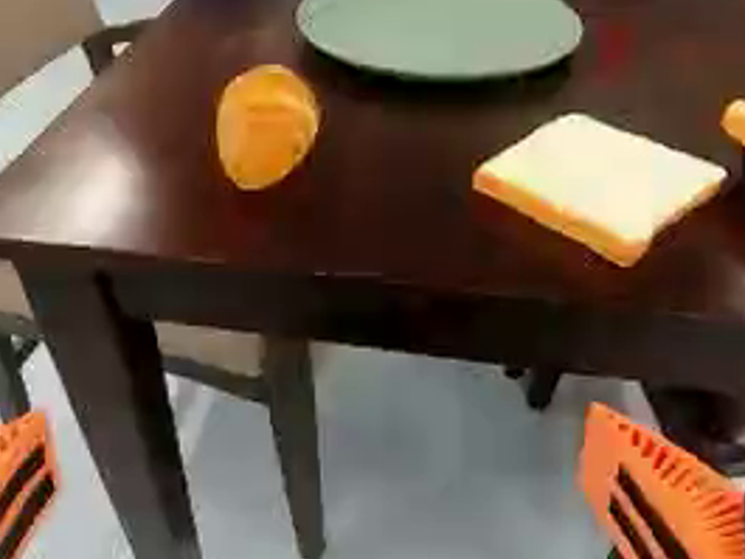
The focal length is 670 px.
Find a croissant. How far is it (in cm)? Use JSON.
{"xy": [271, 125], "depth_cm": 42.1}
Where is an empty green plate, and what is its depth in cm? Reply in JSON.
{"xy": [439, 29], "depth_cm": 61.2}
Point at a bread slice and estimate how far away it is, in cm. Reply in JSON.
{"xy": [603, 186], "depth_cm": 39.4}
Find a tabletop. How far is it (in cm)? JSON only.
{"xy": [234, 245], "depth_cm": 38.2}
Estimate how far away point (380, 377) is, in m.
1.24
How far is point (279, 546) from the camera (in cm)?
100.7
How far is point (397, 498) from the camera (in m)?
1.06
